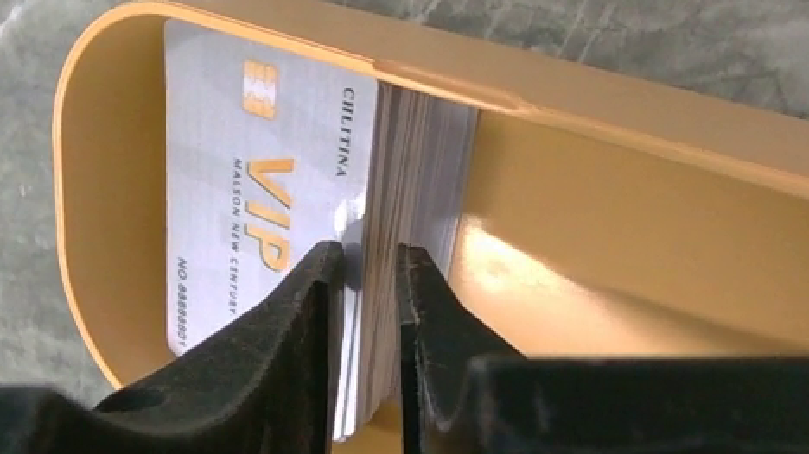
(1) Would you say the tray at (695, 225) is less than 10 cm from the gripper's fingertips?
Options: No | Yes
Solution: Yes
